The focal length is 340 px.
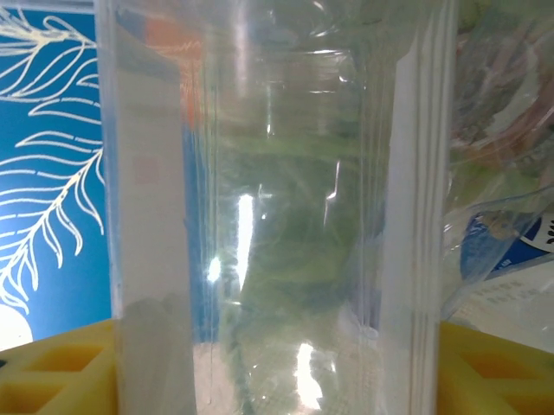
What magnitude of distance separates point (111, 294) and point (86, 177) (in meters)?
0.086

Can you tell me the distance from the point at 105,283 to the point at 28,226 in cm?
6.4

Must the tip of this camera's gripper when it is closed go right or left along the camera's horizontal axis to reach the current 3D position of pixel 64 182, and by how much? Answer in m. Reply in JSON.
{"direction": "left", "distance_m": 0.148}

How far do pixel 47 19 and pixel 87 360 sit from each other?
24.8 centimetres

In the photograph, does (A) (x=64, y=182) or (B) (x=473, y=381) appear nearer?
(B) (x=473, y=381)

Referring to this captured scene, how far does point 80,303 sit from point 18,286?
4.1cm

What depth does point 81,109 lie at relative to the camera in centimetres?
23.5

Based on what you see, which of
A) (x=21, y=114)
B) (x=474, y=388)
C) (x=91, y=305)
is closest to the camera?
(x=474, y=388)

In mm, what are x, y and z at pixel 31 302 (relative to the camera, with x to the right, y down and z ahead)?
(-169, 66, 234)

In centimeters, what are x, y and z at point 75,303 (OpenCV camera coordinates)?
(-14.4, 6.9, 24.2)

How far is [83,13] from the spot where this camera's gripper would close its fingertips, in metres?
0.252

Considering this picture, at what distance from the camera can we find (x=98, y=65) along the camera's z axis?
23.4cm

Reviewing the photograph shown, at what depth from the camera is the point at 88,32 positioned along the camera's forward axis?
234 millimetres

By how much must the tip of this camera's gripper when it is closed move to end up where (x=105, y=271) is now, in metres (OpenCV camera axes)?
(-0.126, 0.013, 0.153)

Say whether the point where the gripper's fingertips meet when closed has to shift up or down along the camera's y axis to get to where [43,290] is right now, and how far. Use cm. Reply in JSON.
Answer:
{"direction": "down", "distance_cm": 2.5}

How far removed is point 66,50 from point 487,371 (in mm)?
284

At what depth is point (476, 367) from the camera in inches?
2.72

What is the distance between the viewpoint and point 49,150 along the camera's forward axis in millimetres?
231

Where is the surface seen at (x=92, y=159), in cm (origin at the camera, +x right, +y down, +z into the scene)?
(-13.0, -3.4, 23.9)

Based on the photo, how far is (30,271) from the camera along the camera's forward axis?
0.763 feet

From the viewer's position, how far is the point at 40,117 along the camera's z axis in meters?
0.228

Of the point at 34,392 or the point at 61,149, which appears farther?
the point at 61,149

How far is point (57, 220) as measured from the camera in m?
0.235

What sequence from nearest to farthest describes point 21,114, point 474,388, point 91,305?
1. point 474,388
2. point 21,114
3. point 91,305

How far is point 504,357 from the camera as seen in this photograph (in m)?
0.068

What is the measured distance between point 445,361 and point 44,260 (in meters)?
0.257

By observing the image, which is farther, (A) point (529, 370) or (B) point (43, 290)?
(B) point (43, 290)
